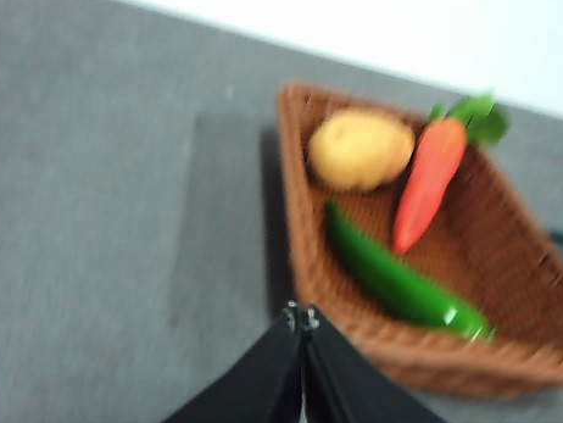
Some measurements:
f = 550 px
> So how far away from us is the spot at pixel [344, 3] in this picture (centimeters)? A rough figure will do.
74
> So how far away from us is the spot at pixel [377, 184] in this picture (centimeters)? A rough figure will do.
46
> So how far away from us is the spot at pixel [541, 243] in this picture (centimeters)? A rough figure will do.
38
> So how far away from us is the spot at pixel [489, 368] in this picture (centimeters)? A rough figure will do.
27
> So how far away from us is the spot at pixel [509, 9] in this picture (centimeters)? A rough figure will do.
77
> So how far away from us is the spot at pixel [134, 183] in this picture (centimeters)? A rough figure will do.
41
